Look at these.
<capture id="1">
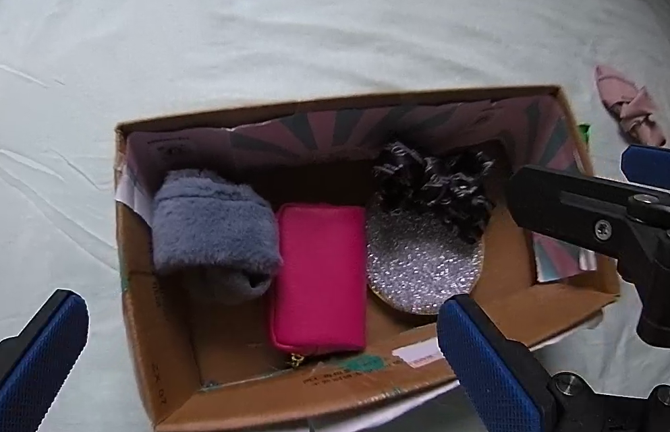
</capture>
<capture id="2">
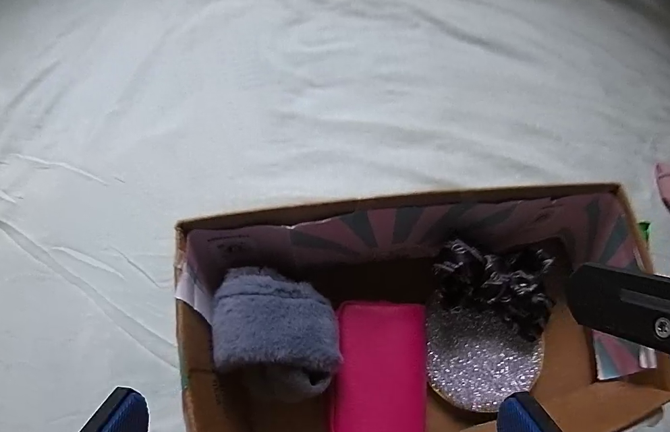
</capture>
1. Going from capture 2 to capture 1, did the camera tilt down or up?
down
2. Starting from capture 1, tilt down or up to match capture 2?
up
